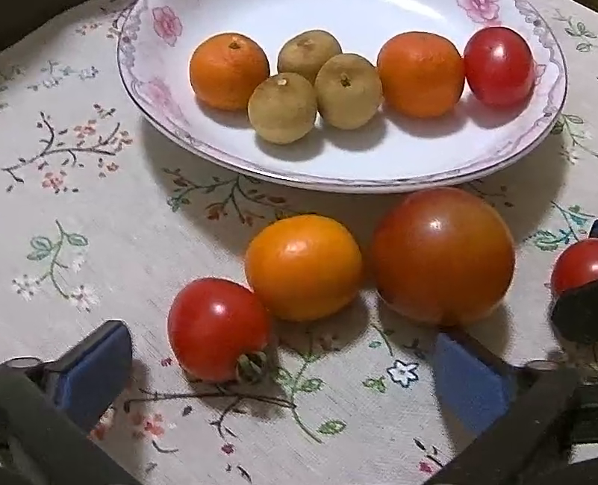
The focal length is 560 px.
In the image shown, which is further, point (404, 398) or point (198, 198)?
point (198, 198)

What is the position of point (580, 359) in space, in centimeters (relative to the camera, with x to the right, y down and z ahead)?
(9.3, 4.0, 16.6)

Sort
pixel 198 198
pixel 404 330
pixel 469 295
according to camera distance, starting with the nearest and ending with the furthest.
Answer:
pixel 469 295, pixel 404 330, pixel 198 198

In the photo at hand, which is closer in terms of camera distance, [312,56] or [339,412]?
[339,412]

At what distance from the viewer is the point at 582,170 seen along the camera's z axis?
0.703 feet

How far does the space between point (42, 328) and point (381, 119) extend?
15.0cm

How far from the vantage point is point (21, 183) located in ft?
0.669

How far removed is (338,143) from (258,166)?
0.054 m

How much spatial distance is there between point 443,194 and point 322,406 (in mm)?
70

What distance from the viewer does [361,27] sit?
0.256 metres

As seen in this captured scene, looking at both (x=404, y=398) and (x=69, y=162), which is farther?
(x=69, y=162)

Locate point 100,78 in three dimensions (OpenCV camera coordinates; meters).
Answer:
(-0.093, -0.076, 0.242)

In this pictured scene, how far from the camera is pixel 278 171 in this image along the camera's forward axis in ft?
0.539

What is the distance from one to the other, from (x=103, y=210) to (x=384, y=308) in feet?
0.351

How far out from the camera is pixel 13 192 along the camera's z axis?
201 millimetres

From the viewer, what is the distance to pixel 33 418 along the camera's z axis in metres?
0.082

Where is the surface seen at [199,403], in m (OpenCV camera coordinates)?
(-0.029, 0.047, 0.157)

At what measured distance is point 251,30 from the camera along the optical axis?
25.1cm

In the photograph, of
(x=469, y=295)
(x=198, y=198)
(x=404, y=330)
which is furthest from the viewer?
(x=198, y=198)

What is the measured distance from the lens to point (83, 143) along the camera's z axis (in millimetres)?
217

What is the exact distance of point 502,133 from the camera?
7.88 inches

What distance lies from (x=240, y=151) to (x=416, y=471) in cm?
12.3

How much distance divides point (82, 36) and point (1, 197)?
0.108 metres
